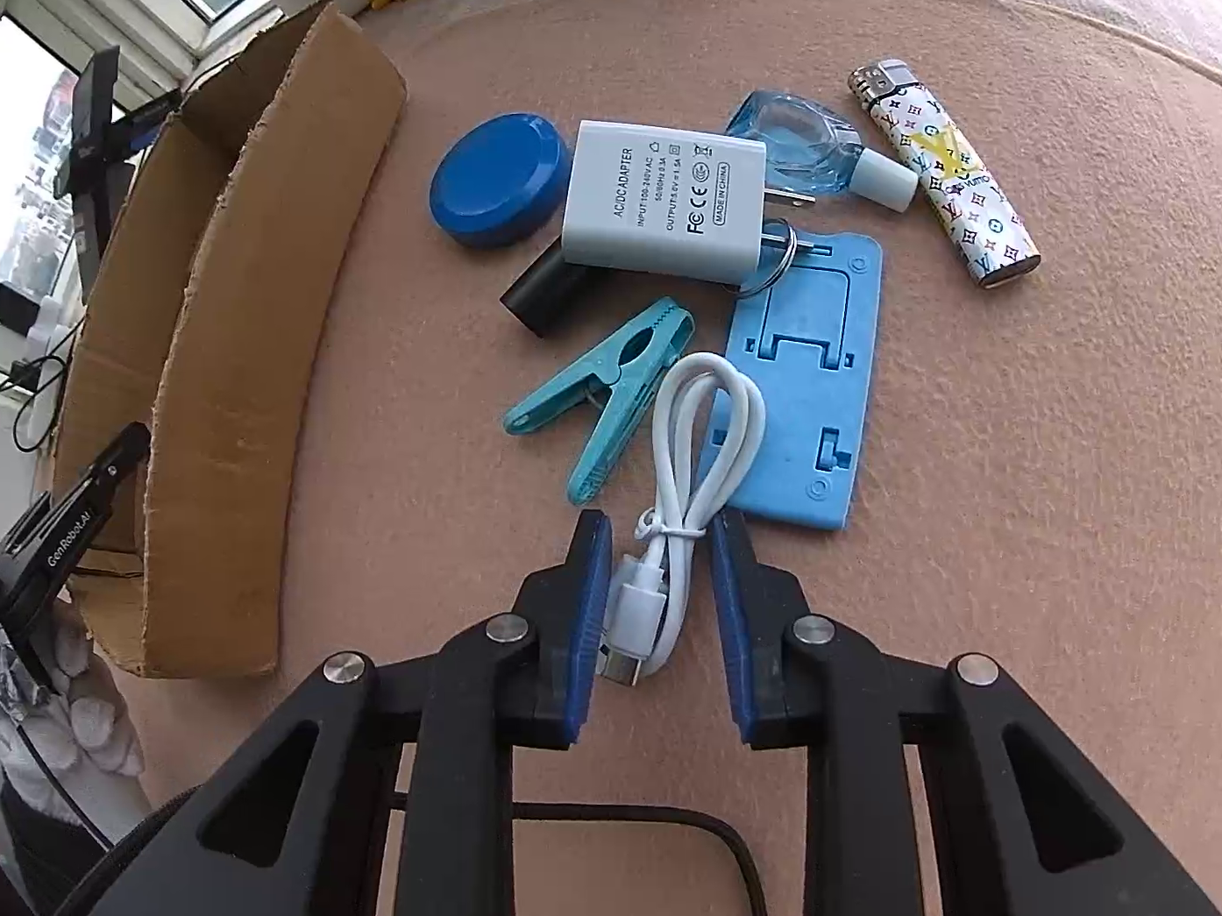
From the camera's view, to reach the cardboard box near (210, 297), which way must the white charger near (658, 198) travel horizontally?
A) left
B) right

A)

Based on the image, is the white charger near (658, 198) more than 20 mm across?
A) Yes
B) No

A)

